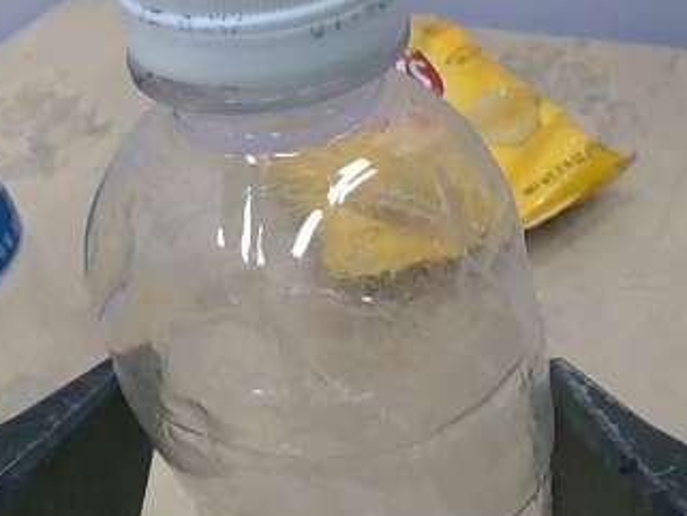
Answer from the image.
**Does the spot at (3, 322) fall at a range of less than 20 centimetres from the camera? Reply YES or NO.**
NO

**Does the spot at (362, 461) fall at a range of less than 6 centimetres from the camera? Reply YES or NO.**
NO

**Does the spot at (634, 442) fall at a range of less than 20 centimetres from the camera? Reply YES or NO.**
YES

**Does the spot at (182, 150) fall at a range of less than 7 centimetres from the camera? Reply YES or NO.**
NO

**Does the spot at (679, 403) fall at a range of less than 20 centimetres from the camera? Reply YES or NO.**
NO

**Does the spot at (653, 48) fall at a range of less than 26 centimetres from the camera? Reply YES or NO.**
NO

